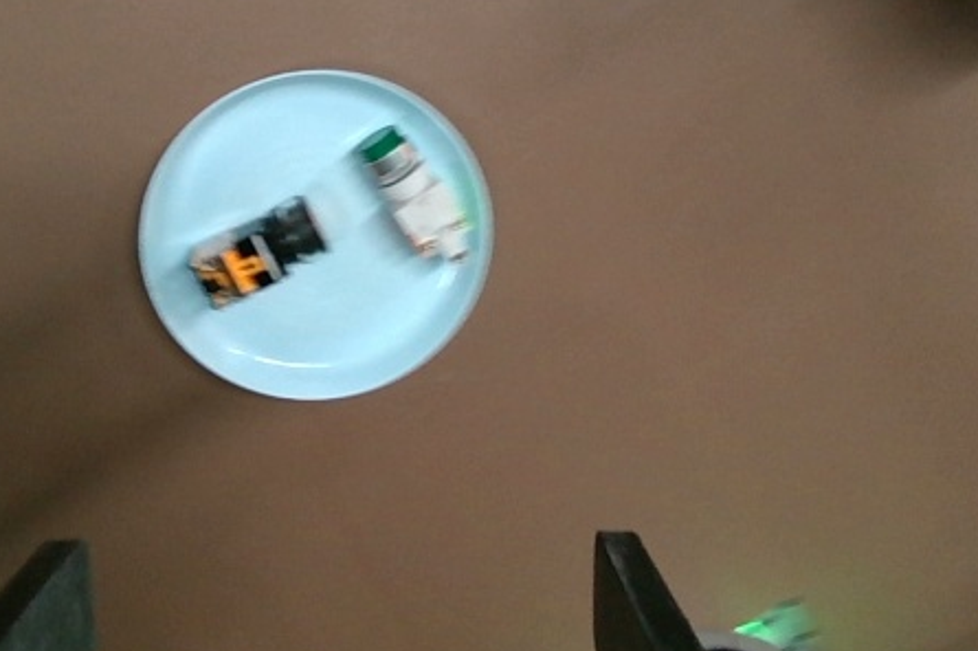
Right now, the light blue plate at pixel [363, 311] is 32.4 centimetres from the gripper tips.
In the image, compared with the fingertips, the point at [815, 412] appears higher.
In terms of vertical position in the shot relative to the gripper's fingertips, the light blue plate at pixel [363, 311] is further up.
